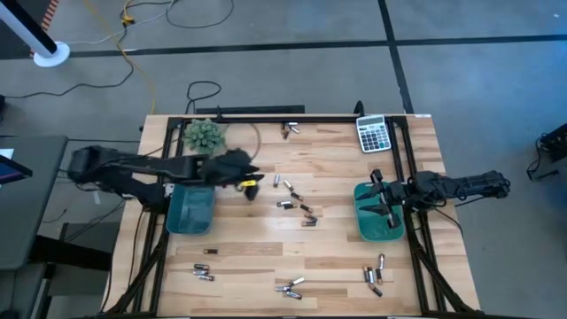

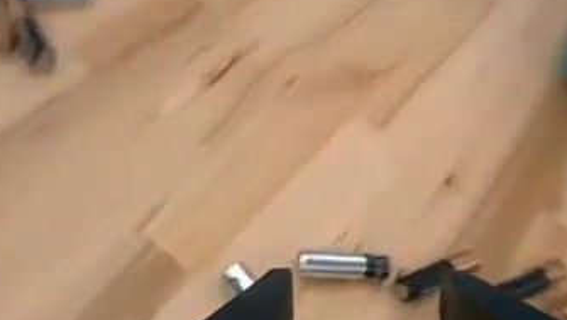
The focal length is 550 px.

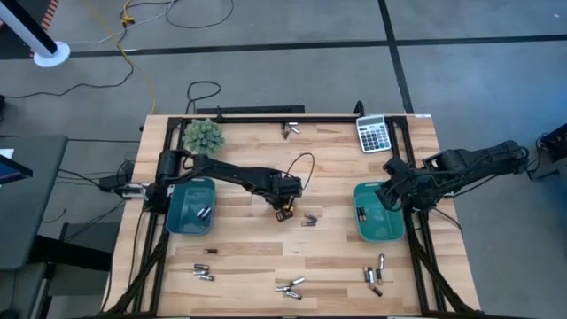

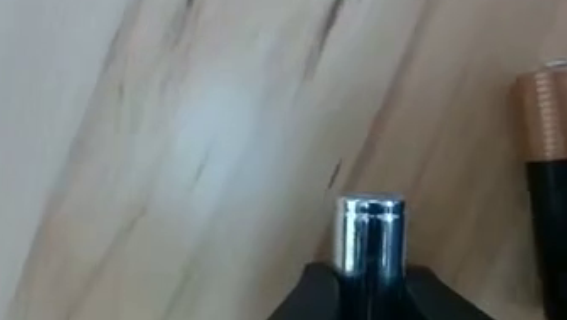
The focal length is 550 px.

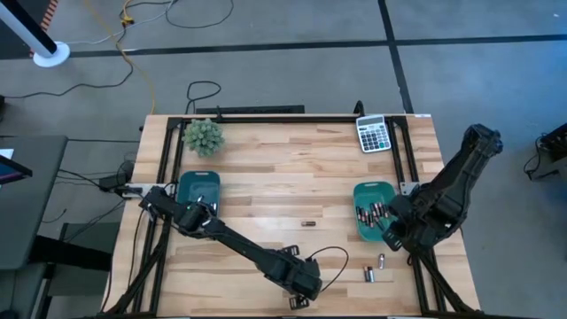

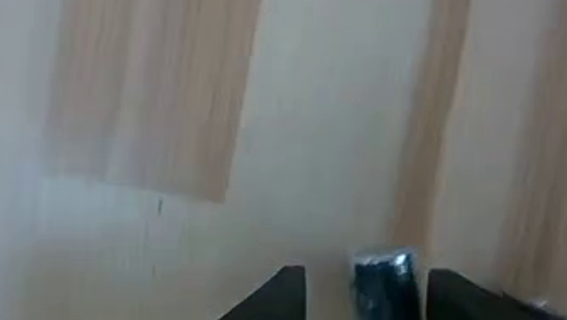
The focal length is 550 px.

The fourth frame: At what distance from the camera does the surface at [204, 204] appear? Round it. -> approximately 10 cm
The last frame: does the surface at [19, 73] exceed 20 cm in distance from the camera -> no
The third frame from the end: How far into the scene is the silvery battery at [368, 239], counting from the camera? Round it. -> approximately 9 cm
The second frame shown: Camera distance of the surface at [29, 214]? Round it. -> approximately 28 cm
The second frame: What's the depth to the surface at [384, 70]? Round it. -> approximately 38 cm
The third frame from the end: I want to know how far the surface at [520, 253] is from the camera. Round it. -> approximately 9 cm
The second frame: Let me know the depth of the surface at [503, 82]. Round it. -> approximately 40 cm
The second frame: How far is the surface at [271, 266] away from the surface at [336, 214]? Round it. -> approximately 5 cm
